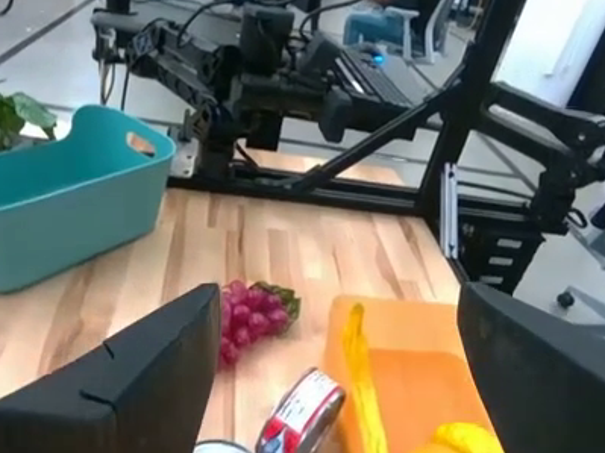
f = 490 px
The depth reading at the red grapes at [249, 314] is 51.2 cm.
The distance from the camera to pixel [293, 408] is 38.2 cm.
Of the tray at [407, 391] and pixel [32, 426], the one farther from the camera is the tray at [407, 391].
